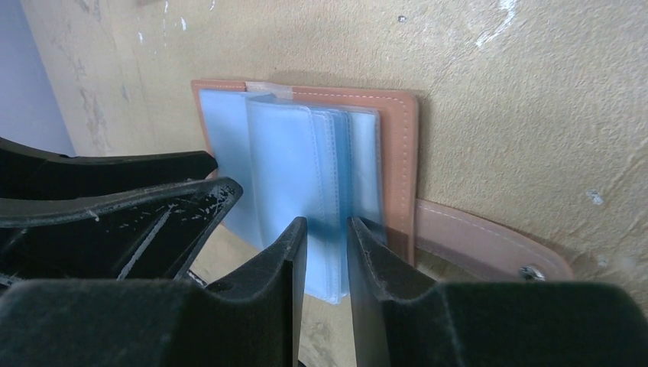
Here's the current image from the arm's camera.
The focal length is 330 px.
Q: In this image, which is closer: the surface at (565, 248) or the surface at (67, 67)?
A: the surface at (565, 248)
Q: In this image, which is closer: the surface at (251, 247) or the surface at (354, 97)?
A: the surface at (354, 97)
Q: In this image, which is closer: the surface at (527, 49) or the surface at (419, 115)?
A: the surface at (527, 49)
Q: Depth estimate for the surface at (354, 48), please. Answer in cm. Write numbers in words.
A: thirteen centimetres
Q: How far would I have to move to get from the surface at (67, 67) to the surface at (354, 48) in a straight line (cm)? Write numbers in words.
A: forty-seven centimetres
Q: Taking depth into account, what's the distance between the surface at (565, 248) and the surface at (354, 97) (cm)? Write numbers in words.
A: nine centimetres
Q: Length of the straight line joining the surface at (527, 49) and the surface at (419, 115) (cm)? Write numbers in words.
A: four centimetres
